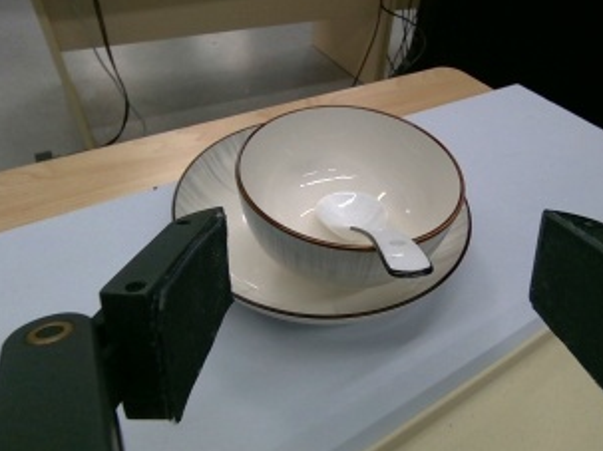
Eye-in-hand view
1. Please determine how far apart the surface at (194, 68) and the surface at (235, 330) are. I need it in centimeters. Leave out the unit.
194.6
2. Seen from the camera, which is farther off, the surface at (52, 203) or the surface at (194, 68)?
surface at (194, 68)
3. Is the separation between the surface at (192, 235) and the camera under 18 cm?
yes
